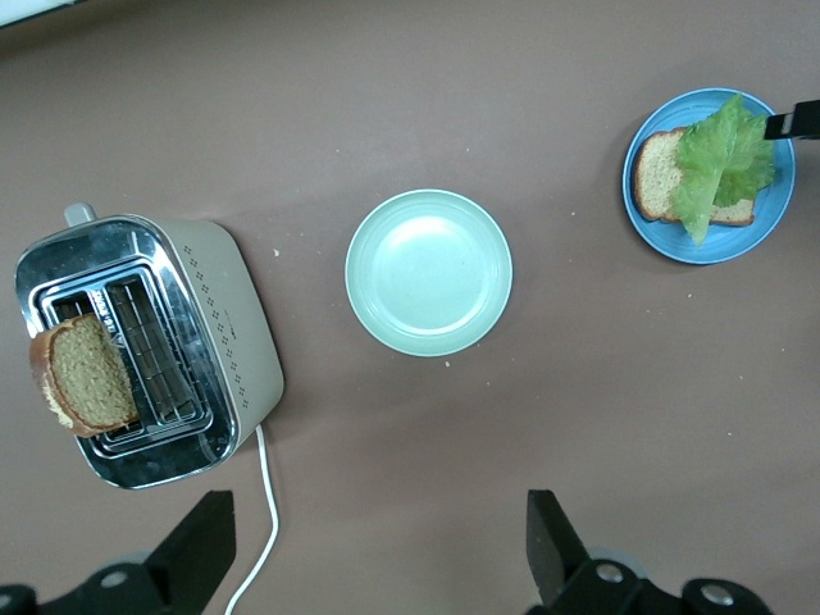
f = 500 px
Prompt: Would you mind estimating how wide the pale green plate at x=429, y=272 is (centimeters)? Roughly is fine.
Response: 20 centimeters

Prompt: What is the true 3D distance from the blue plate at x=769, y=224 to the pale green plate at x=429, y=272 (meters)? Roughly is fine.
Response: 0.40 meters

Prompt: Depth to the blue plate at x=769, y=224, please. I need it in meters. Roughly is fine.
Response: 0.58 meters

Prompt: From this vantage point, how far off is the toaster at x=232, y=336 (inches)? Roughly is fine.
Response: 20 inches

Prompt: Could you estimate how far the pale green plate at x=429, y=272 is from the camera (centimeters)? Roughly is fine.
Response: 61 centimeters

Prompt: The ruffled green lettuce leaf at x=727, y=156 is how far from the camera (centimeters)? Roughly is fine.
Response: 54 centimeters

